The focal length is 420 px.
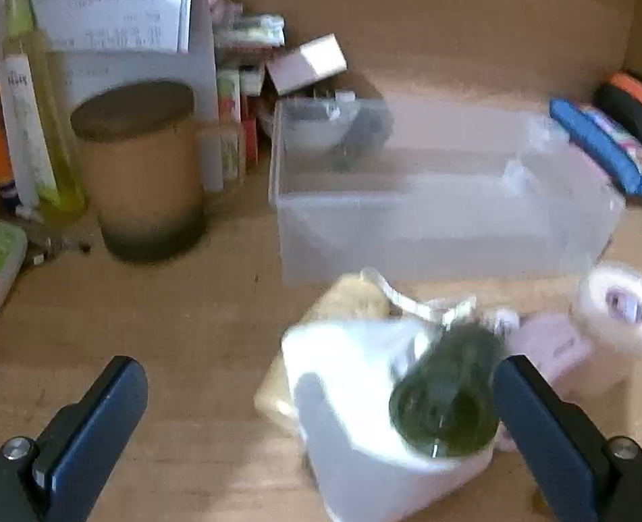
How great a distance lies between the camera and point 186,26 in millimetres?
229

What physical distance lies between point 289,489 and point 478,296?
0.186 meters

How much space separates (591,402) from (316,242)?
0.208 m

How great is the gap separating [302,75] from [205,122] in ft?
0.346

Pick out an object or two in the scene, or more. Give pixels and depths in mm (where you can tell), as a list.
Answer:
- brown lidded jar (145,169): 241 mm
- clear plastic bin (428,196)
- dark green jar (446,400)
- white packet (360,453): 155 mm

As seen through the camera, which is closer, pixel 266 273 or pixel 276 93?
pixel 266 273

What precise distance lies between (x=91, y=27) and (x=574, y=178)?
40.2 cm

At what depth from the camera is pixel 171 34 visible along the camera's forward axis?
23.1 centimetres

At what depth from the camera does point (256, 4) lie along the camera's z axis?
372 millimetres

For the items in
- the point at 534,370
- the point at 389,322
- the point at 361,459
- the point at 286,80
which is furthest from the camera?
the point at 286,80

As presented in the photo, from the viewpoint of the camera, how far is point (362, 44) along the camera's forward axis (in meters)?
0.417

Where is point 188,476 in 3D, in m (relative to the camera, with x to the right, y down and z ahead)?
(-0.066, 0.108, 0.180)

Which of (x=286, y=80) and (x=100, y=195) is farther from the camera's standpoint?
(x=286, y=80)

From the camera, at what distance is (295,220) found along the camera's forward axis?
0.246 meters

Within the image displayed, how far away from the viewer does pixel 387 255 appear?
0.895 feet

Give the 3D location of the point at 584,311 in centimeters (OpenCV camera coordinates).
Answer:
(14.2, 2.9, 19.1)

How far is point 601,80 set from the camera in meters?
0.454

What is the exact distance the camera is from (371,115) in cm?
36.0
